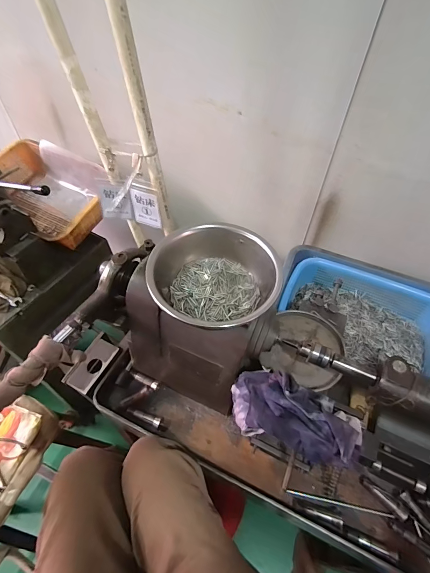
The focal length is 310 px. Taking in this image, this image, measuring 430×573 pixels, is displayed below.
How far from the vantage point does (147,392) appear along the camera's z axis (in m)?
0.65

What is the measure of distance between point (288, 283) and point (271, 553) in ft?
2.99

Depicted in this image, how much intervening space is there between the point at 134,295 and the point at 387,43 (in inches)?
23.11

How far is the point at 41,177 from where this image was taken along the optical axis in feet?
3.53

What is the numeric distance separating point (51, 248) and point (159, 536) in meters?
0.68

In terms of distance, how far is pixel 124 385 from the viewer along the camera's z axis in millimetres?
670

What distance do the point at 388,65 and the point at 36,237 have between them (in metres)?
0.81

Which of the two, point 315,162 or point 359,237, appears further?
point 359,237

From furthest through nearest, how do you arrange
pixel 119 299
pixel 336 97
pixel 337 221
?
pixel 337 221 → pixel 336 97 → pixel 119 299

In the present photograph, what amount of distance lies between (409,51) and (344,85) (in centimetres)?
10.7

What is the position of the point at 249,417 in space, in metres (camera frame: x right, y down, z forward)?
(0.047, 0.180, 0.427)

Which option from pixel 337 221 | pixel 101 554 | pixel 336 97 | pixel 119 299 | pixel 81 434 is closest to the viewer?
pixel 101 554

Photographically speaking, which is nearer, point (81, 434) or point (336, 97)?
point (336, 97)

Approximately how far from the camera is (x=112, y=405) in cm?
64.6

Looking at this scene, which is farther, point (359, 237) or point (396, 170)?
point (359, 237)

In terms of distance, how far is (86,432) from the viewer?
4.239 feet

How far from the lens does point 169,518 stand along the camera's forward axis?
410mm

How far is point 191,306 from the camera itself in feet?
1.48

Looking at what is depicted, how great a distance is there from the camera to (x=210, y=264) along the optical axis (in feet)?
1.65

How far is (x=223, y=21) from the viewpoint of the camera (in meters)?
0.61

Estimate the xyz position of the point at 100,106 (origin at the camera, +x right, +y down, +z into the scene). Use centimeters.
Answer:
(-33.2, -52.4, 90.8)

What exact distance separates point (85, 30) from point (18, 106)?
1.776ft

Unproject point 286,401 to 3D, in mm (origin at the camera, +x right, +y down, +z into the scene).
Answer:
(94, 151, 411)
